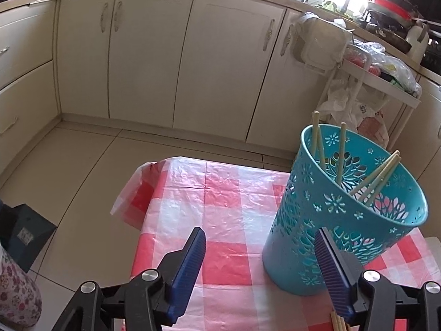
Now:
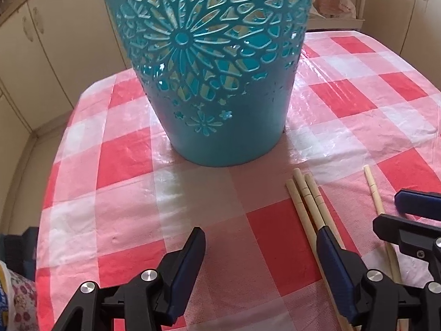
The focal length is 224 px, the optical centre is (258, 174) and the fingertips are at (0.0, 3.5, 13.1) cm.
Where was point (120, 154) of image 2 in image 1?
[221, 260]
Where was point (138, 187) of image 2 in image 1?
[239, 294]
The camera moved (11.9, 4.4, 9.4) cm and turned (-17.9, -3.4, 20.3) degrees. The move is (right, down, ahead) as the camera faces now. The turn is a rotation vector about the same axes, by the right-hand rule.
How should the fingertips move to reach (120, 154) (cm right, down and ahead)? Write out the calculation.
Match in image 1: (221, 260)
Lens distortion: too large to triangulate
Estimated depth ≈ 17.1 cm
Right of the camera ≈ -12.2 cm
Down from the camera ≈ -1.8 cm
From the fingertips = (right, down, depth) − fingertips = (-12.2, -1.8, 17.1) − (0.0, 3.5, 13.1) = (-12.2, -5.3, 4.0) cm
Between the fingers? no
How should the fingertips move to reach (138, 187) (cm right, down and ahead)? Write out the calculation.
Match in image 1: (239, 294)
Lens distortion: too large to triangulate
Estimated depth ≈ 15.2 cm
Right of the camera ≈ -9.1 cm
Down from the camera ≈ 0.9 cm
From the fingertips = (right, down, depth) − fingertips = (-9.1, 0.9, 15.2) − (0.0, 3.5, 13.1) = (-9.1, -2.6, 2.1) cm
Between the fingers? no
